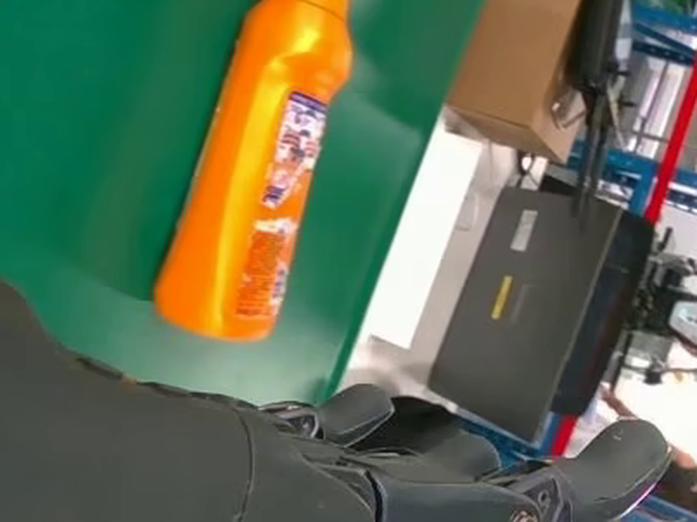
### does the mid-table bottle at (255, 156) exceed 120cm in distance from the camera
No.

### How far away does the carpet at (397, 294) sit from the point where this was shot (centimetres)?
I don't see the carpet anywhere in the frame.

